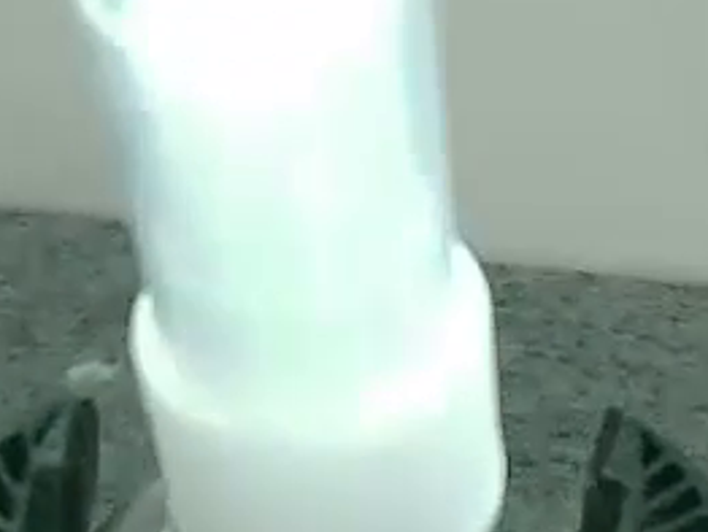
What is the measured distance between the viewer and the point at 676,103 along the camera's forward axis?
0.917 feet

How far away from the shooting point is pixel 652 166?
0.948ft

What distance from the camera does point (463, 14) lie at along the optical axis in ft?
0.90

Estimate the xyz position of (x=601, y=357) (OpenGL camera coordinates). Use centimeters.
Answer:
(5.3, -2.0, -27.4)

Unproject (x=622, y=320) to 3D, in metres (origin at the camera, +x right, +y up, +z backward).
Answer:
(0.060, -0.012, -0.285)

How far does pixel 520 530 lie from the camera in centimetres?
23.2

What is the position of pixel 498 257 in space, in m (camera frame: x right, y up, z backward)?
(0.036, 0.002, -0.308)

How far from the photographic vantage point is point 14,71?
0.30 m

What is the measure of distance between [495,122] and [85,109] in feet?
0.33

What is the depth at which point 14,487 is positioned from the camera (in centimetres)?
10.5

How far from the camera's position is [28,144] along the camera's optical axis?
12.09 inches

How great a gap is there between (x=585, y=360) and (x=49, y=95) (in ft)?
0.47

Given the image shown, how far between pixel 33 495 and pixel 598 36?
20.0 cm

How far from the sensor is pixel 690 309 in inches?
11.40

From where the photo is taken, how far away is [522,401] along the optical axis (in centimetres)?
26.1
